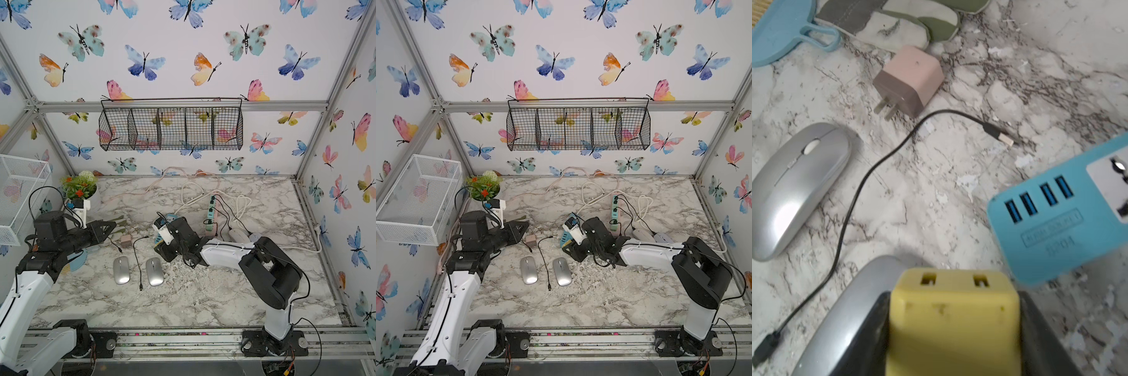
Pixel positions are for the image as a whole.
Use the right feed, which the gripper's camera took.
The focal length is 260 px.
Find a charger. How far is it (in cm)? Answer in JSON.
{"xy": [913, 82], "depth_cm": 20.2}
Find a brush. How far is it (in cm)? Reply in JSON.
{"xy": [775, 20], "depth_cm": 30.1}
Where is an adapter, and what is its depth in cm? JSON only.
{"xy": [953, 333], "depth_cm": 7.5}
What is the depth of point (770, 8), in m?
0.304
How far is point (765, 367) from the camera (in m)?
0.174
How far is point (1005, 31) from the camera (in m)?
0.236
